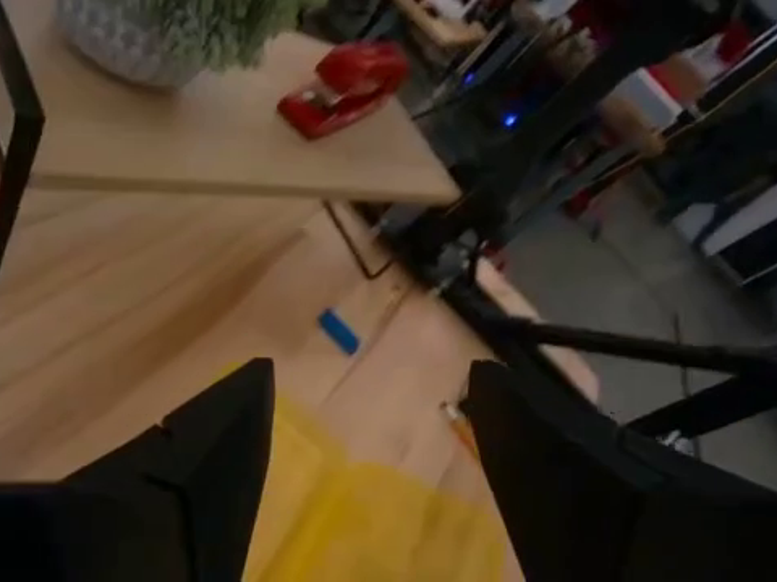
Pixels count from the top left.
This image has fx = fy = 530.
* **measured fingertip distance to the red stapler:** 350 mm
